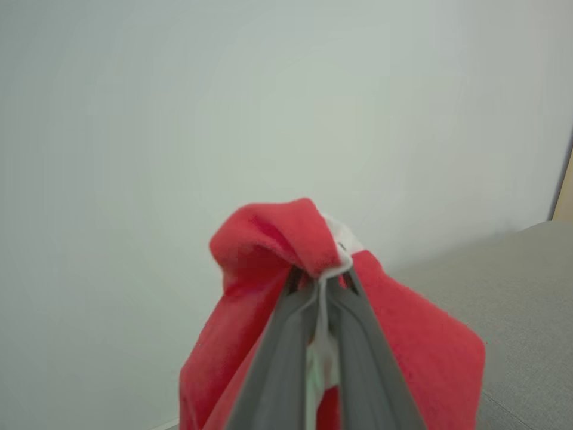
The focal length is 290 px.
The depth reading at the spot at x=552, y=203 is 126 centimeters.
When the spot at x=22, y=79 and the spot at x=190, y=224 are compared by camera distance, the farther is the spot at x=190, y=224.
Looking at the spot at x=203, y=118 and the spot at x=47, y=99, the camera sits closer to the spot at x=47, y=99.
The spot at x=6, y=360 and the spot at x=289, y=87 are 65 centimeters apart.
